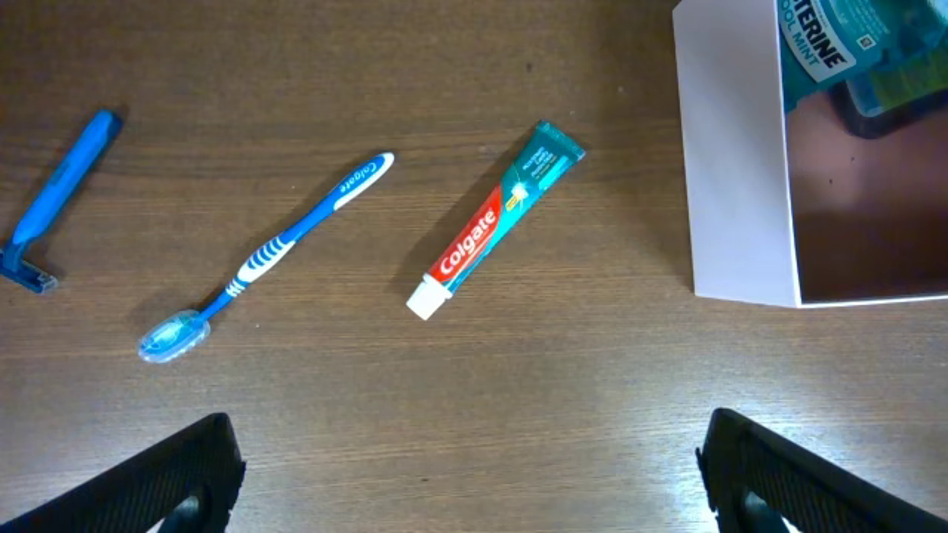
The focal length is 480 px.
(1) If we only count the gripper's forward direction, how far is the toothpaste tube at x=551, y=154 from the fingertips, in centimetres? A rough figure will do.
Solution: 23 cm from the fingertips.
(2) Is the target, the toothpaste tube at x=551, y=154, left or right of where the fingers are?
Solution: For the toothpaste tube at x=551, y=154, it's right.
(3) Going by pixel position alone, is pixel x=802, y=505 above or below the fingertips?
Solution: In the picture, pixel x=802, y=505 is below the fingertips.
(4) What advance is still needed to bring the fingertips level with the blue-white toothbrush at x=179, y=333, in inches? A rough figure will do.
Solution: Approximately 6 in.
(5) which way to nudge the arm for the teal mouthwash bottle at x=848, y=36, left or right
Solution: I'm going with right.
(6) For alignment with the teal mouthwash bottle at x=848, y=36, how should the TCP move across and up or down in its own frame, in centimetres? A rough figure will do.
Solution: In gripper coordinates, pointing the fingers straight at the teal mouthwash bottle at x=848, y=36 calls for a shift of 17 cm to the right and 7 cm up.
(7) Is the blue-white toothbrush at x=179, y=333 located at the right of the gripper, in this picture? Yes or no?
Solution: No.
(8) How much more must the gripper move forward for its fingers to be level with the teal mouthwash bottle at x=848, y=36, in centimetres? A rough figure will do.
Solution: About 17 cm along the axis.
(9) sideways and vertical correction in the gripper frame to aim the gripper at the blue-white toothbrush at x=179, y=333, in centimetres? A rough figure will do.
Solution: It's 17 cm to the left and 9 cm down.
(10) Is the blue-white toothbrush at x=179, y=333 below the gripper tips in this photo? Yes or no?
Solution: No.
